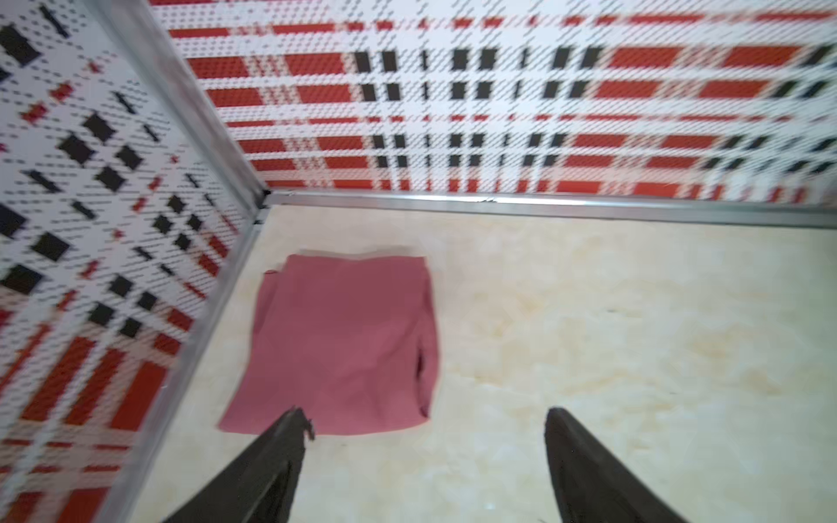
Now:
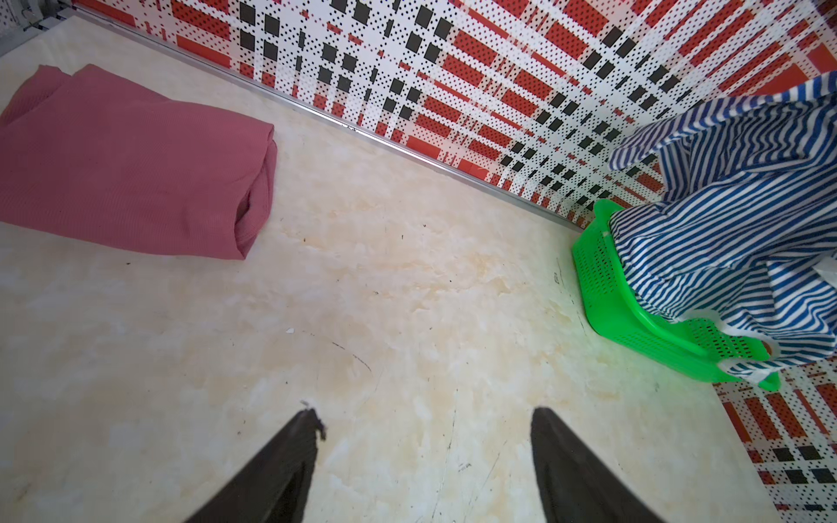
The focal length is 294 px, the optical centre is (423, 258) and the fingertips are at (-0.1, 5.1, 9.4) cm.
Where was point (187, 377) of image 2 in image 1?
out of view
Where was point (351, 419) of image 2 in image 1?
out of view
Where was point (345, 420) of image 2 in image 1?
out of view
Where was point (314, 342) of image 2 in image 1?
[518, 520]
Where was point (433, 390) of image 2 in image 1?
out of view
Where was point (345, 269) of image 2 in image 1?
[529, 406]
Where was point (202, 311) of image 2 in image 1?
[407, 491]
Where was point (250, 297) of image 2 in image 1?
[444, 466]
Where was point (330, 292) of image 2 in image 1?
[520, 444]
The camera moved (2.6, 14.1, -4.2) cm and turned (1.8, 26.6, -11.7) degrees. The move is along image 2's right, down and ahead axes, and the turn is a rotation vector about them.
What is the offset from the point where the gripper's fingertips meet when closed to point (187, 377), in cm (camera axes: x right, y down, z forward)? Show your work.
In image 1: out of view, so can't triangulate
Depth by eye ~ 23.1 cm
Right of the camera ~ -18.6 cm
Down from the camera ~ 8.7 cm
Offset = (right, down, depth) - fingertips = (-18.6, 8.7, 23.1) - (-0.1, 5.1, 9.4) = (-18.5, 3.6, 13.7) cm
Between the fingers? no
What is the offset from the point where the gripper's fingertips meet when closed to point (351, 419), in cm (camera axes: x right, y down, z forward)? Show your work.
In image 1: out of view, so can't triangulate
Depth by eye ~ 26.7 cm
Right of the camera ~ -6.6 cm
Down from the camera ~ 13.7 cm
Offset = (right, down, depth) - fingertips = (-6.6, 13.7, 26.7) - (-0.1, 5.1, 9.4) = (-6.5, 8.6, 17.3) cm
Between the fingers? no
